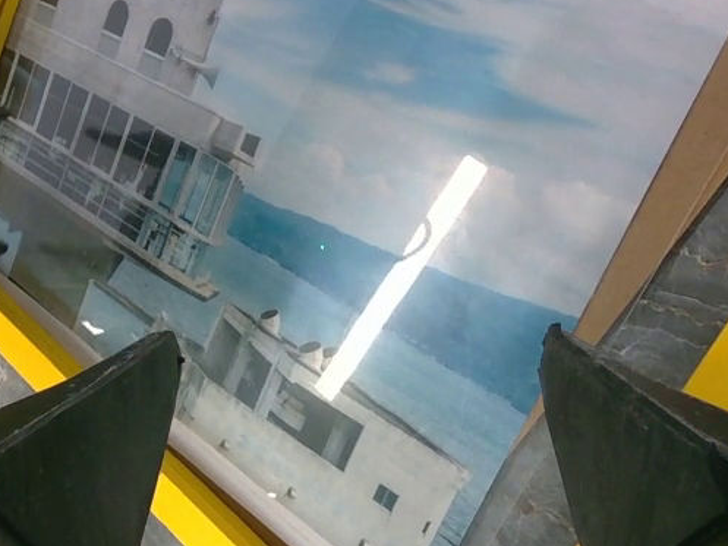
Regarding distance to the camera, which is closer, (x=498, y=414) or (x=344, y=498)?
(x=498, y=414)

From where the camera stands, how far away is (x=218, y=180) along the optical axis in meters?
0.30

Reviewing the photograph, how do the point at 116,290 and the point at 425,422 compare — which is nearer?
the point at 425,422

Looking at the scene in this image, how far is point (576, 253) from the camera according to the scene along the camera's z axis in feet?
0.74

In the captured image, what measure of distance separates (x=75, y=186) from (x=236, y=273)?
123mm

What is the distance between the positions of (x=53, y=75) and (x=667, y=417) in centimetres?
37.0

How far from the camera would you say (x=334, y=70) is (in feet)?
0.89

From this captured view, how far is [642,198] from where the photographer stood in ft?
0.71

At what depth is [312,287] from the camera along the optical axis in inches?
10.86

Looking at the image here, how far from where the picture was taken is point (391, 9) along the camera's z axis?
259 mm

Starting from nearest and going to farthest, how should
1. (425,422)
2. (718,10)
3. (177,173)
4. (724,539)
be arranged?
1. (724,539)
2. (718,10)
3. (425,422)
4. (177,173)

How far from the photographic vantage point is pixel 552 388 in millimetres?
138

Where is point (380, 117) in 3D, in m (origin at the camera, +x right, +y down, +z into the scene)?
(0.007, -0.064, 0.261)

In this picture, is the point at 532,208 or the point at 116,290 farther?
the point at 116,290

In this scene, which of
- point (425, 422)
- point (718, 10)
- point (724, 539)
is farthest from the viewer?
point (425, 422)

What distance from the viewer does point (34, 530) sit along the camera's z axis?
0.08 m

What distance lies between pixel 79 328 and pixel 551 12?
0.28 metres

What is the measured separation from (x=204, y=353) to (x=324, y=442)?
0.08 meters

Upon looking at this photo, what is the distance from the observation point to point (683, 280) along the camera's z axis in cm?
21.3

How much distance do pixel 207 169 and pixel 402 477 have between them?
0.17 metres

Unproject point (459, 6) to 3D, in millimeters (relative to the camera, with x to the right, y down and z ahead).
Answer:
(37, -104, 246)

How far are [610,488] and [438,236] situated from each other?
15.2 cm

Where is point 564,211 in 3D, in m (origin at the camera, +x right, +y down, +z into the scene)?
(0.072, -0.022, 0.228)
